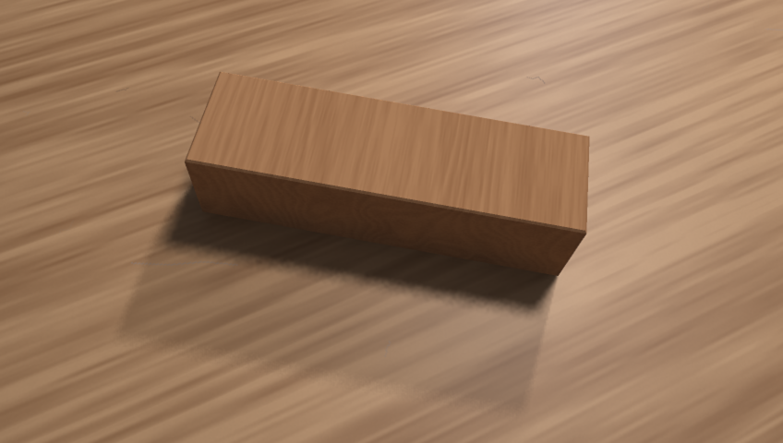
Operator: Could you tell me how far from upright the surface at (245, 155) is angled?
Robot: 90°
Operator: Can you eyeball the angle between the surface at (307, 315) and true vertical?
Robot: 90°
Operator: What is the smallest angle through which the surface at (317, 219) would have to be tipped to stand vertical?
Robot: 0°
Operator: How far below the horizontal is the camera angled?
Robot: 61°
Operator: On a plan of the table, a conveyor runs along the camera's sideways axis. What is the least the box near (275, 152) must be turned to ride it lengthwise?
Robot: 10°
